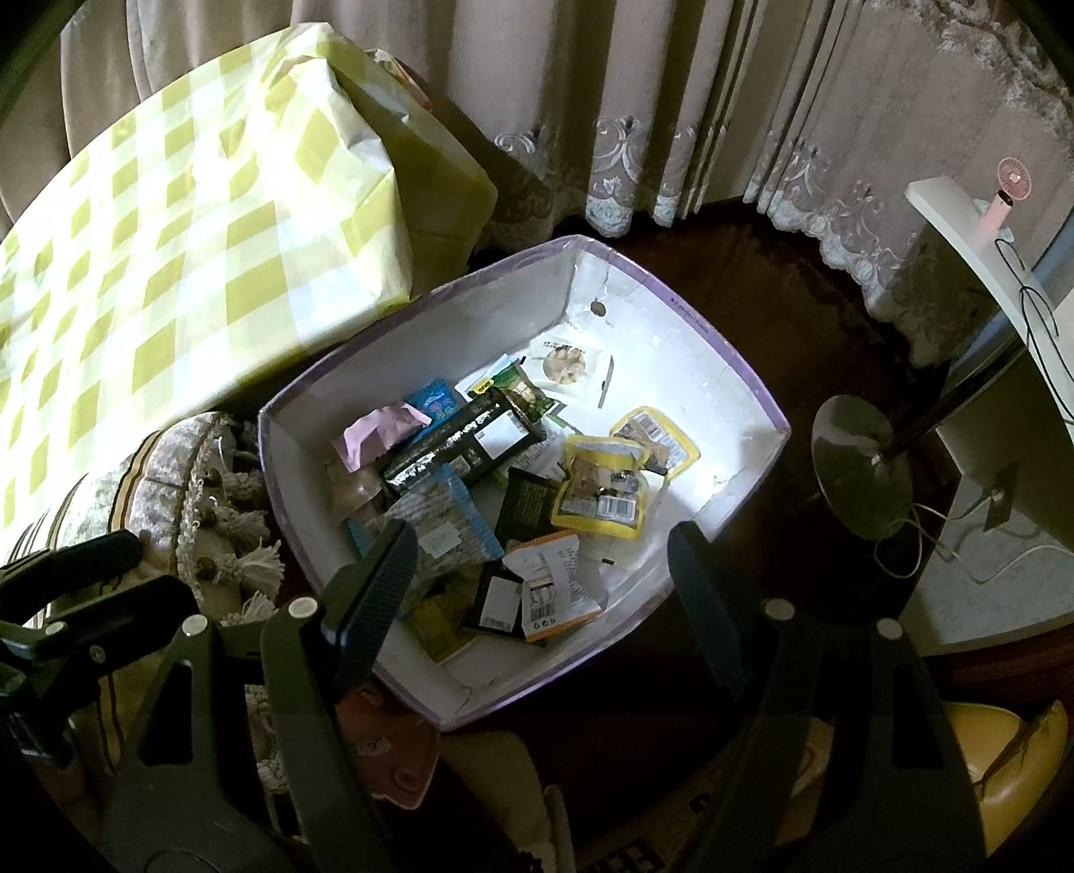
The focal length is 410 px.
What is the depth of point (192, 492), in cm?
16.6
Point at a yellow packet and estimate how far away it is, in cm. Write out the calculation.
Position in the image: (602, 495)
Edges: (567, 478), (645, 492)
Apparent size = √((645 - 567)² + (492 - 478)²) = 79 px
Physical size ≈ 6.6 cm
Distance = focal length · physical size / apparent size = 410 · 6.6 / 79 = 34.3 cm
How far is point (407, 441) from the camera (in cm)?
33.9
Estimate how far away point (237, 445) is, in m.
0.228
